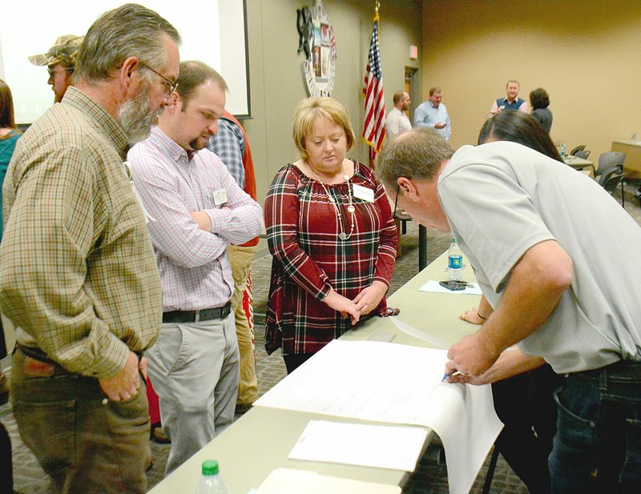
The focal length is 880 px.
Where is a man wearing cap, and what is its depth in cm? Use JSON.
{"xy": [60, 63], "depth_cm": 337.5}
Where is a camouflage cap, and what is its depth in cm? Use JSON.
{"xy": [60, 51], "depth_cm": 334.9}
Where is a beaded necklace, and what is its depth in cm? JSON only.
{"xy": [336, 206], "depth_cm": 393.4}
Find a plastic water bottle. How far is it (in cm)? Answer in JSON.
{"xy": [454, 262], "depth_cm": 466.8}
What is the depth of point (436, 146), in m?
3.172
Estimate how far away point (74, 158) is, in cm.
274.3
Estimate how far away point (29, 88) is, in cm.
572.2
